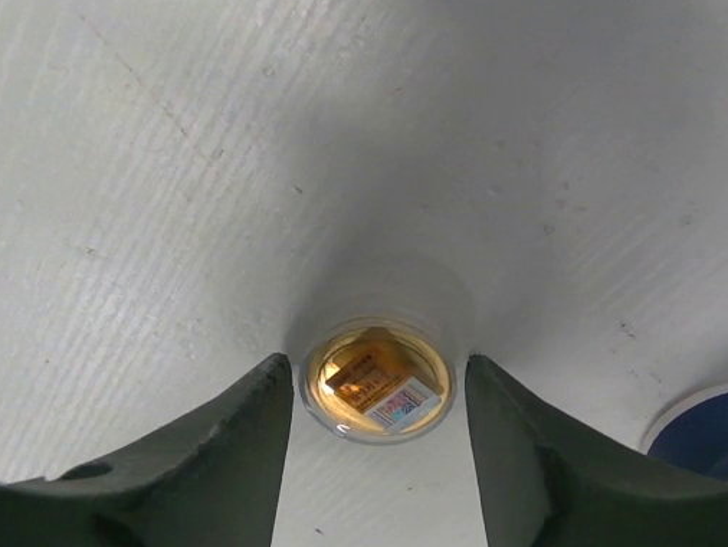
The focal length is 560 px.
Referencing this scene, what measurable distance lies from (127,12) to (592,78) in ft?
0.313

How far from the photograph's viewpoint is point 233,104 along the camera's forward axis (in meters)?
0.123

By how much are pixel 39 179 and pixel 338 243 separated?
7.2cm

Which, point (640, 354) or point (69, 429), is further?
point (69, 429)

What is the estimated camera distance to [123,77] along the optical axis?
122 millimetres

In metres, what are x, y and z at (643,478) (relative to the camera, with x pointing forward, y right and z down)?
(0.065, 0.034, 0.025)

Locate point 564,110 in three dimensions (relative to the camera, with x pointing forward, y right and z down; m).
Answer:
(0.118, 0.042, -0.034)

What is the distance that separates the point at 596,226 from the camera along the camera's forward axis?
0.129 m

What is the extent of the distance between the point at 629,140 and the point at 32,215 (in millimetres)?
141

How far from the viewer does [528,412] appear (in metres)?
0.097

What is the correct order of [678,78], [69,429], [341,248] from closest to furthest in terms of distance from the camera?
[678,78] < [341,248] < [69,429]

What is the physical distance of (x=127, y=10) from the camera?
0.116m

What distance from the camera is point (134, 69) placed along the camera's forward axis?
0.398ft

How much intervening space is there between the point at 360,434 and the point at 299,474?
33 mm

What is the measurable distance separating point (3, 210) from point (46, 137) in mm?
24

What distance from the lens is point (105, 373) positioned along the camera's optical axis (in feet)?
0.530

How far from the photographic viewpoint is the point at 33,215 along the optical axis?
13.9cm

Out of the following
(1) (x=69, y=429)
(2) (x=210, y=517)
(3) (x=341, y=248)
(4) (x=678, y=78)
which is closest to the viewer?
(2) (x=210, y=517)

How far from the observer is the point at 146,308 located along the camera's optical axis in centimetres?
15.0

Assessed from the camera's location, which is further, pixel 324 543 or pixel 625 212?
pixel 324 543

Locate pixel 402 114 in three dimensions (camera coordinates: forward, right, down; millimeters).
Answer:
(121, 8, -34)
